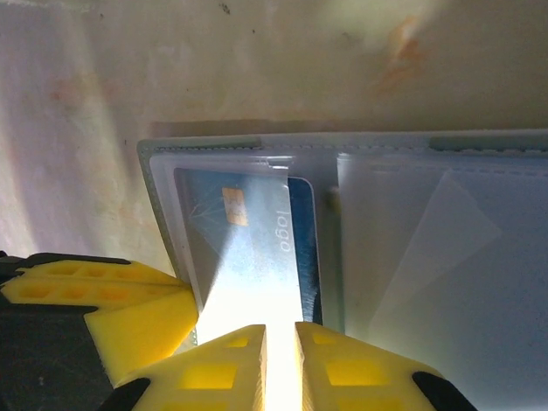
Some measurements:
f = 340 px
* **the spot at pixel (283, 227) camera distance:** 9.1 centimeters
* **nearer the camera, the spot at pixel (490, 206) or the spot at pixel (80, 366):** The spot at pixel (490, 206)
* **depth at the spot at pixel (18, 179):** 27.0 centimeters
* **distance from the spot at pixel (283, 227) to the spot at pixel (297, 256):** 0.9 centimeters
